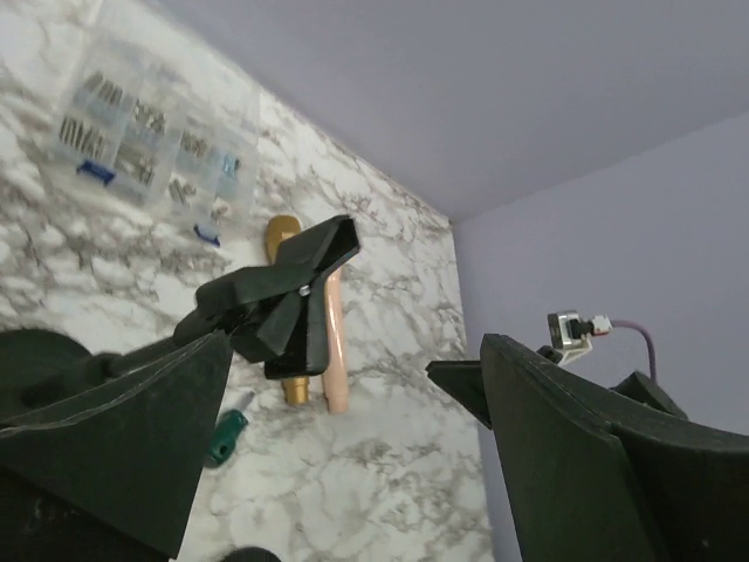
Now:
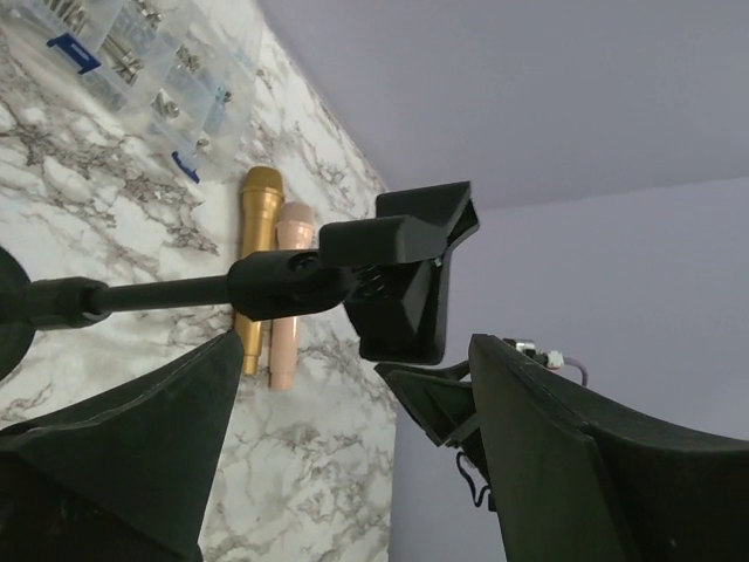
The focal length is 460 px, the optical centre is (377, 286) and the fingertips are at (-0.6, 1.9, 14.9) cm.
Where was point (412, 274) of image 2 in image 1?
[272, 309]
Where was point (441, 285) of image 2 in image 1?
[311, 310]
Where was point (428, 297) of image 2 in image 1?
[298, 324]
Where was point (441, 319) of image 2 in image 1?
[319, 336]
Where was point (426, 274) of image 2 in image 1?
[294, 304]
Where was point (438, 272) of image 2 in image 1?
[306, 300]
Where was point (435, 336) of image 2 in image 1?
[311, 352]
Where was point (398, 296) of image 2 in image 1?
[255, 329]
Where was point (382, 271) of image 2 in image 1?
[253, 308]
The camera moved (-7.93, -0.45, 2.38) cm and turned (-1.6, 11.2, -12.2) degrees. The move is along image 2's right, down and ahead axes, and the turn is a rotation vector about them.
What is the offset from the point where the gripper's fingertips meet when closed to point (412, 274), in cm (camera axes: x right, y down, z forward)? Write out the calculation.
Same point in image 1: (272, 309)
Lens distortion: small
With the camera's turn undone = (272, 309) rotated by (1.6, -11.2, 12.2) degrees = (171, 263)
Shift in x = 171 − 412 = -241 px
Pixels from centre = 171 − 377 = -206 px
Depth = (focal length × move right − pixels from centre × move ahead) ÷ shift = (460 × (-7.93) − (-206) × 2.38) ÷ (-241) = (-3647.8 − (-490.28)) ÷ (-241) = -3157.52 ÷ (-241) = 13.1 cm
Right of the camera = (x − centre x) × depth ÷ focal length = (412 − 377) × 13.1 ÷ 460 = 1.0 cm
Down from the camera = (y − centre y) × depth ÷ focal length = (274 − 286) × 13.1 ÷ 460 = -0.3 cm
From the fingertips = (right, down, depth) − fingertips = (1.0, -0.3, 13.1) − (-0.6, 1.9, 14.9) = (1.6, -2.2, -1.8) cm
Would closing now pinch that exact spot? no
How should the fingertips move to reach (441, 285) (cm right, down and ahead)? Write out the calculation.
Same point in image 1: (311, 310)
Lens distortion: small
With the camera's turn undone = (311, 310) rotated by (1.6, -11.2, 12.2) degrees = (214, 273)
Shift in x = 214 − 441 = -227 px
Pixels from centre = 214 − 377 = -163 px
Depth = (focal length × move right − pixels from centre × move ahead) ÷ shift = (460 × (-7.93) − (-163) × 2.38) ÷ (-227) = (-3647.8 − (-387.94)) ÷ (-227) = -3259.86 ÷ (-227) = 14.4 cm
Right of the camera = (x − centre x) × depth ÷ focal length = (441 − 377) × 14.4 ÷ 460 = 2.0 cm
Down from the camera = (y − centre y) × depth ÷ focal length = (285 − 286) × 14.4 ÷ 460 = 0.0 cm
From the fingertips = (right, down, depth) − fingertips = (2.0, 0.0, 14.4) − (-0.6, 1.9, 14.9) = (2.6, -1.9, -0.5) cm
Would closing now pinch that exact spot? maybe
